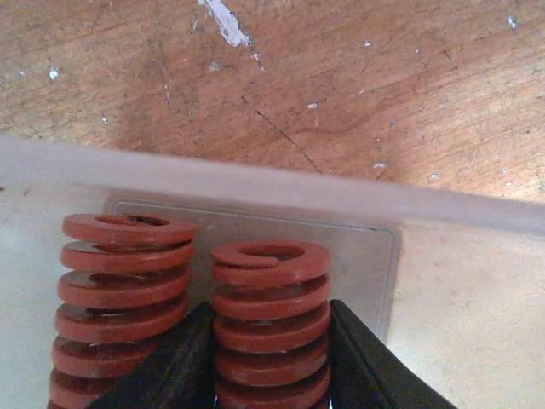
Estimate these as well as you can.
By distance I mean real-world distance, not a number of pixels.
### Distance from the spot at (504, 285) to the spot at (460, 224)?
2.8cm

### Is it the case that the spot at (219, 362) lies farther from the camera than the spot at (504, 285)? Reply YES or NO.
NO

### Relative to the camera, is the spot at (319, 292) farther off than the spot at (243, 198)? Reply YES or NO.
NO

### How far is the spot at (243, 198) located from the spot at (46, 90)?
6.3cm

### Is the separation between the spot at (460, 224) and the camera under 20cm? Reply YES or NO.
YES

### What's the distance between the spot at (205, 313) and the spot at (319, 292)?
2.9cm

